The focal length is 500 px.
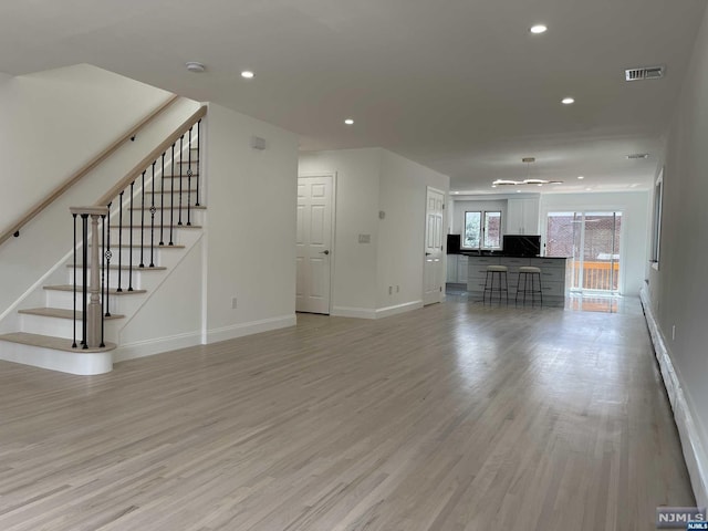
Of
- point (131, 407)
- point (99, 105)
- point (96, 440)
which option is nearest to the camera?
point (96, 440)

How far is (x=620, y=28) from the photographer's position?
3.24 meters

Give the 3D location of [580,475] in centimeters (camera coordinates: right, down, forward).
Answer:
(105, 98, 235)

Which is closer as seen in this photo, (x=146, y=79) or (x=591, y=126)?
(x=146, y=79)

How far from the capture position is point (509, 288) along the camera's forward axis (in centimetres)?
1086

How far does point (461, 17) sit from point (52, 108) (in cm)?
409

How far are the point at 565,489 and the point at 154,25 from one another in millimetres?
3654

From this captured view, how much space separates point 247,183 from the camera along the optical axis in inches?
227

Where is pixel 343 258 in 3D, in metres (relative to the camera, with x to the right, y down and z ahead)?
(-0.16, -0.11, 7.58)

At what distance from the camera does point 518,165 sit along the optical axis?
8.82 meters

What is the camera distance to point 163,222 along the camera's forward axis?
5.52 meters

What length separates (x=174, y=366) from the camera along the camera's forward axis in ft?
13.9

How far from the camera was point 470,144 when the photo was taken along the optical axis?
23.0ft

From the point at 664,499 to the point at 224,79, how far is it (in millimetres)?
4302

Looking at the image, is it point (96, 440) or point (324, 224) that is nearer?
point (96, 440)

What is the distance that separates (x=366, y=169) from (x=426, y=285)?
9.06 ft

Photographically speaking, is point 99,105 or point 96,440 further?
point 99,105

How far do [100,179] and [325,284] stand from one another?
3448mm

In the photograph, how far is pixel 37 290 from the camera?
16.0 feet

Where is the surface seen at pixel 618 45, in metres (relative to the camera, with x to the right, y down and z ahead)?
(1.85, -1.53, 3.52)

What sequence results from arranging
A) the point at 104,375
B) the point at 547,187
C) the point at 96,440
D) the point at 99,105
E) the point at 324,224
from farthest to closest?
the point at 547,187 → the point at 324,224 → the point at 99,105 → the point at 104,375 → the point at 96,440

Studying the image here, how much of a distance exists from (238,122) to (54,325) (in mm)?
2777

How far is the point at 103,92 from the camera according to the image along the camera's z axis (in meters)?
5.52
